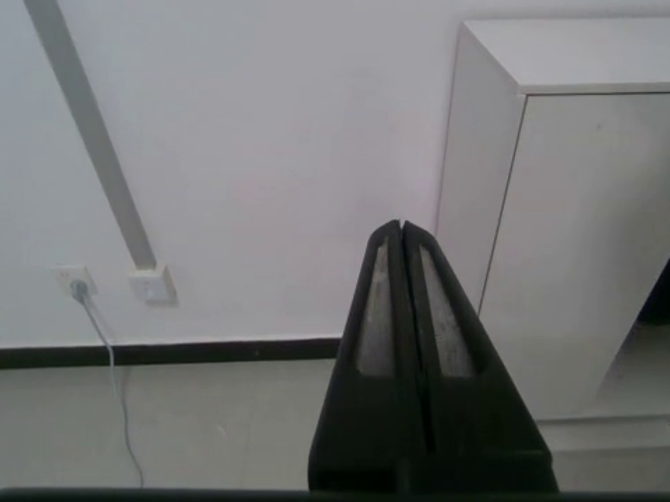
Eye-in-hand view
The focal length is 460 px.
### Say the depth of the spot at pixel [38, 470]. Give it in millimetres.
894 millimetres

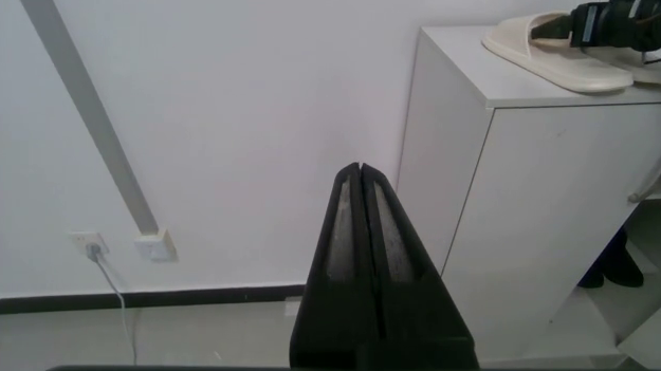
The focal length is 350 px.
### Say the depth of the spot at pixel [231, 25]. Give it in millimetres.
507 millimetres

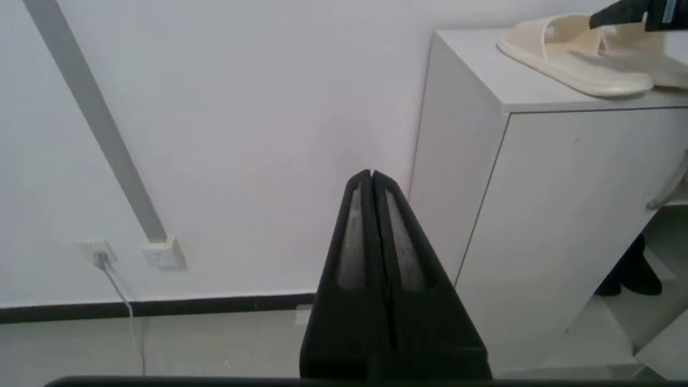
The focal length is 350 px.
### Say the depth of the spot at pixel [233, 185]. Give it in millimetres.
673 millimetres

